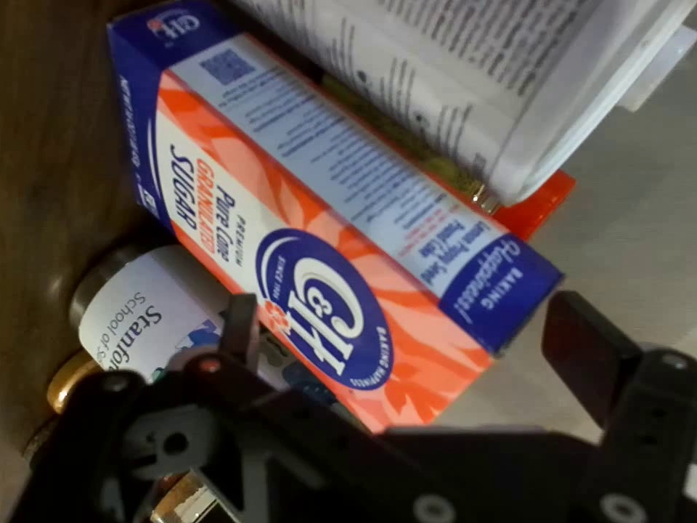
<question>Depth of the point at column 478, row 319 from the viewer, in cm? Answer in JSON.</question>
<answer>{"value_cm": 14.1}</answer>
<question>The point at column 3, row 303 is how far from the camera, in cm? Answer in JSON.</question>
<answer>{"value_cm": 23.0}</answer>
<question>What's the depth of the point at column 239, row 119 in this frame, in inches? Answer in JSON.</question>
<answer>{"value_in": 6.5}</answer>
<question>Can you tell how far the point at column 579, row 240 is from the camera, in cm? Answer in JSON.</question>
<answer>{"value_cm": 47.0}</answer>
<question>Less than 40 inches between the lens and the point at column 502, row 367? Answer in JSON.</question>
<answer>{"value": true}</answer>
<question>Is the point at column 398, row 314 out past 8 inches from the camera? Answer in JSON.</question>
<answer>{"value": false}</answer>
